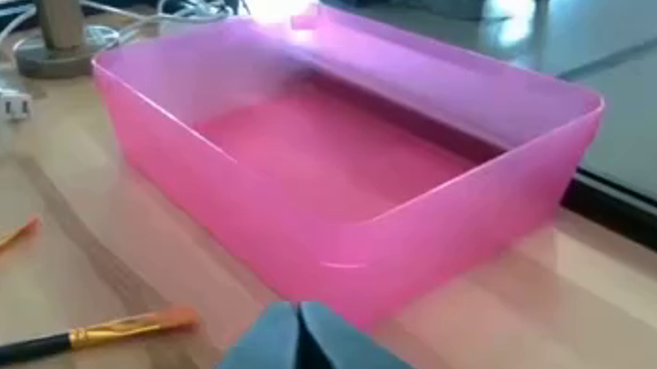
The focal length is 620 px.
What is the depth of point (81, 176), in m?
0.406
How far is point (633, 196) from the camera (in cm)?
32.2
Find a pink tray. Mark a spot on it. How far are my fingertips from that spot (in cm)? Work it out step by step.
Where the fingertips would meet: at (308, 332), depth ≈ 10.9 cm
Pink tray: at (347, 159), depth ≈ 40.6 cm
Forward = object depth - fingertip depth = 40.6 - 10.9 = 29.7 cm
Right of the fingertips ≈ 5.4 cm
Down from the fingertips ≈ -6.4 cm
Total distance = sqrt(forward^2 + right^2 + down^2) = sqrt(29.7^2 + 5.4^2 + (-6.4)^2) = 30.9 cm
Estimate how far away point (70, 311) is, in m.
0.299
